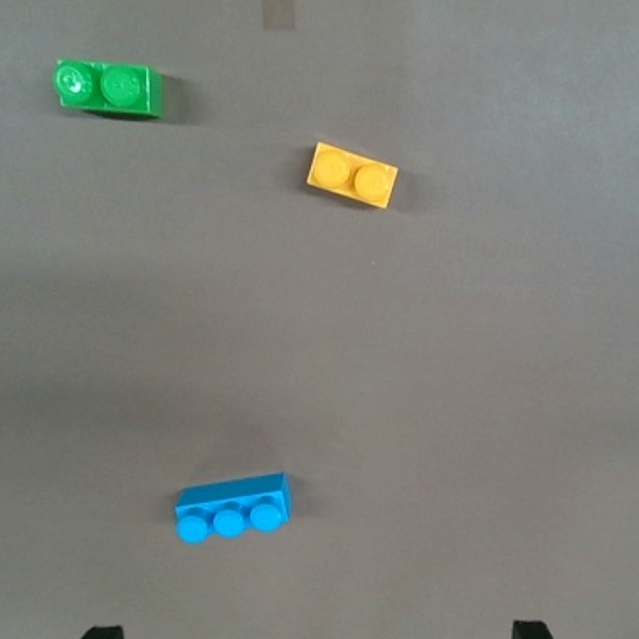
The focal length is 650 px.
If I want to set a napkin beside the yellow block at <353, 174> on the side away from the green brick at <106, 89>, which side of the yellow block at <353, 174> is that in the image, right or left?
right
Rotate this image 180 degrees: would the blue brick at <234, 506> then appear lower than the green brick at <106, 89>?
no
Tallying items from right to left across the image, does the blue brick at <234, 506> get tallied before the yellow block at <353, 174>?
no
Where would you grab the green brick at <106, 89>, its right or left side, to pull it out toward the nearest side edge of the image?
left
